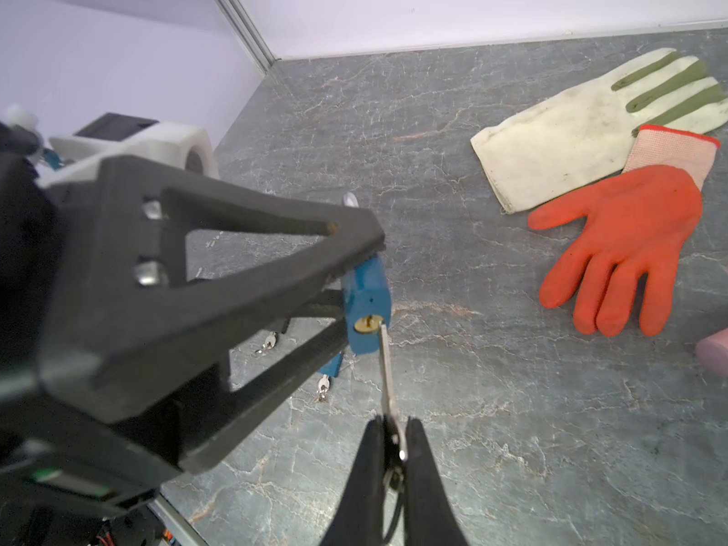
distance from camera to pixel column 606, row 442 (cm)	23.1
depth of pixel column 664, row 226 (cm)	25.2
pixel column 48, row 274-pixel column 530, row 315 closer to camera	pixel column 48, row 274
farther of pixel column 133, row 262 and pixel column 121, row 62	pixel column 121, row 62
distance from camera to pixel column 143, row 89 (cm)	58.6
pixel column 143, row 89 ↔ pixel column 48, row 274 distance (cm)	69.2
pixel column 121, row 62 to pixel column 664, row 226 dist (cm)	80.7
